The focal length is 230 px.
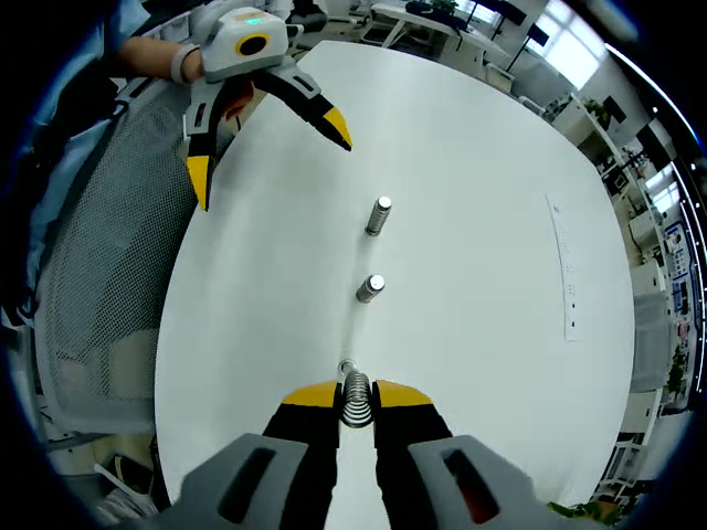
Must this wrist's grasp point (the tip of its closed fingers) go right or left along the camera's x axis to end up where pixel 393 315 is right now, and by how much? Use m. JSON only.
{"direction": "right", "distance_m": 0.033}

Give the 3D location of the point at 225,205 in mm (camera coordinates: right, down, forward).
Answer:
(-162, -82, 244)

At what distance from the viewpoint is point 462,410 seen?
8.54 inches

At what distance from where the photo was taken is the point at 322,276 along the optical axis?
0.238 metres

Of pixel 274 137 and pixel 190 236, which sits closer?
pixel 190 236

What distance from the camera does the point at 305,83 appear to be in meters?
0.173

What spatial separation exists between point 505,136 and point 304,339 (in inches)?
21.93

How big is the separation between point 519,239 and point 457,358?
0.212m

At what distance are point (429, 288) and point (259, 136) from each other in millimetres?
317

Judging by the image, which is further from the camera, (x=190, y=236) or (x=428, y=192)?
(x=428, y=192)

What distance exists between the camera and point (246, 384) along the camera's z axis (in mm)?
196

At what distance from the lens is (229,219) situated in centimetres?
24.0

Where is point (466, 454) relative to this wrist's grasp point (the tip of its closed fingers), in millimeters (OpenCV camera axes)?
(26, -11, -80)

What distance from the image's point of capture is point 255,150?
27.1 centimetres

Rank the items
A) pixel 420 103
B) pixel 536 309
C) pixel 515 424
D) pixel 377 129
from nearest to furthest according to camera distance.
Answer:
pixel 515 424 → pixel 536 309 → pixel 377 129 → pixel 420 103

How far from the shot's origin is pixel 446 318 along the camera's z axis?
0.245m

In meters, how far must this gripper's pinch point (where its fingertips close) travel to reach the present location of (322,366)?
0.101

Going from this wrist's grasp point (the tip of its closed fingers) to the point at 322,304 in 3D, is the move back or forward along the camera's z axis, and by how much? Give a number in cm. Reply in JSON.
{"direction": "forward", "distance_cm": 10.5}

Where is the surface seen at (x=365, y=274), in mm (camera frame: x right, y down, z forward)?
(7, 1, 245)

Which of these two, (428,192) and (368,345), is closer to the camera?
(368,345)

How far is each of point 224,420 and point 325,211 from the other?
0.856ft

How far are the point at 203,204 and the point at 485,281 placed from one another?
0.318 meters

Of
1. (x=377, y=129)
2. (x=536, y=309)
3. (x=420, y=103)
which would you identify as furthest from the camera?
(x=420, y=103)

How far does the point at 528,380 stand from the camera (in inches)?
9.31

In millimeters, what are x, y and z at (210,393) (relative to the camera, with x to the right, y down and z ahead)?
(-156, 127, 186)

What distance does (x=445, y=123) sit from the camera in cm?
34.7

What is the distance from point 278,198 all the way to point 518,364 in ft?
1.230
